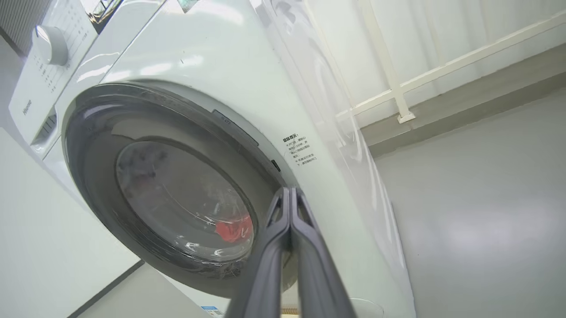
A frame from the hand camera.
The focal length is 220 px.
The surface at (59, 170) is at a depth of 47.4 centimetres.
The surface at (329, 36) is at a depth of 110.7 centimetres.
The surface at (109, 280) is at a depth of 164.0 centimetres.
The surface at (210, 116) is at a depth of 25.8 centimetres.
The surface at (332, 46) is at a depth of 112.4 centimetres.
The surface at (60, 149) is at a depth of 44.0 centimetres.
